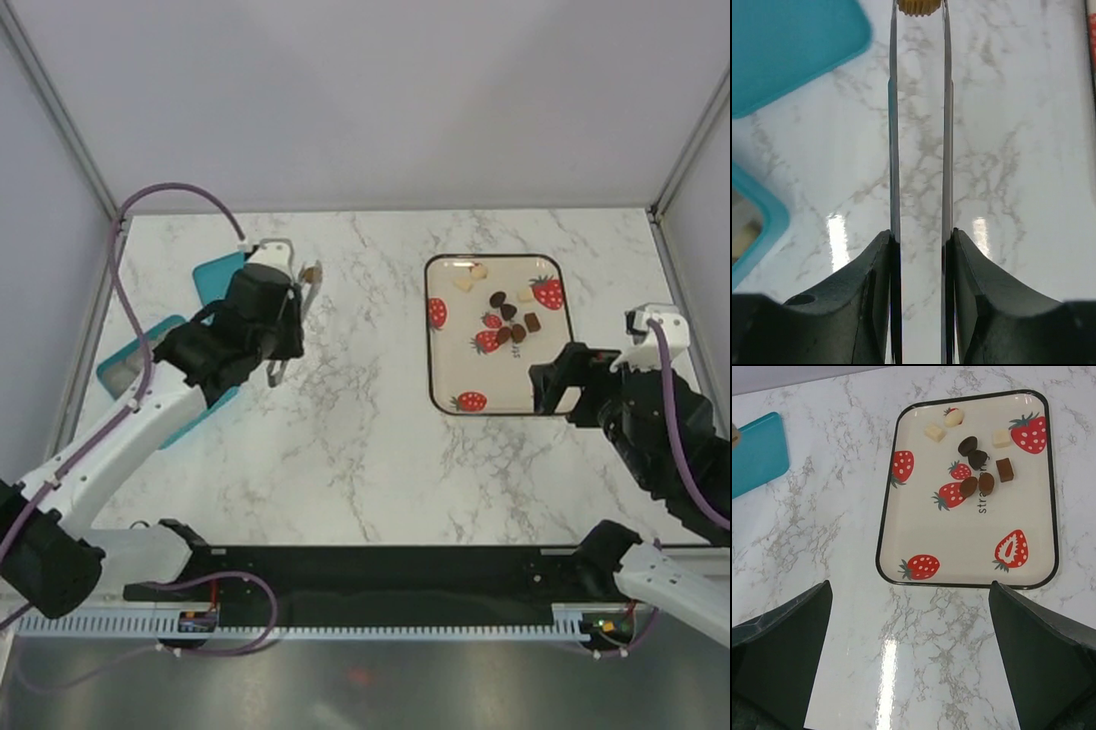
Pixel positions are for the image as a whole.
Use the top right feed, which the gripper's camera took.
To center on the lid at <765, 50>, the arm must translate left.
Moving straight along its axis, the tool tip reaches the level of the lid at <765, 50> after 25.1 cm.
